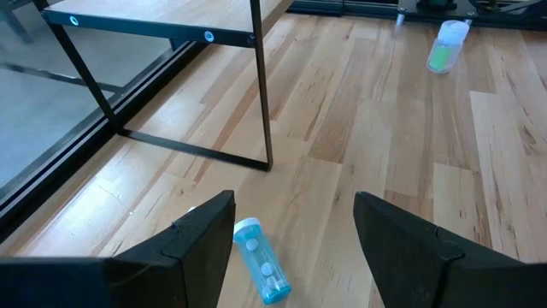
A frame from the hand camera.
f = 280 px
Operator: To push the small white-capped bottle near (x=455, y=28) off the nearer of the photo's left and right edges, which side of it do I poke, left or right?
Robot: left
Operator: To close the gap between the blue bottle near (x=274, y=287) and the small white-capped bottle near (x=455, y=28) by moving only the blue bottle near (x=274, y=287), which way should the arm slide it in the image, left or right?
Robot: right
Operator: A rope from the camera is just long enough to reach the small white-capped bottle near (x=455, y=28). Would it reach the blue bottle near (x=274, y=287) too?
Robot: yes
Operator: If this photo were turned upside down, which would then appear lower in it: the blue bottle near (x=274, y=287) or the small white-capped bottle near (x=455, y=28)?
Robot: the small white-capped bottle
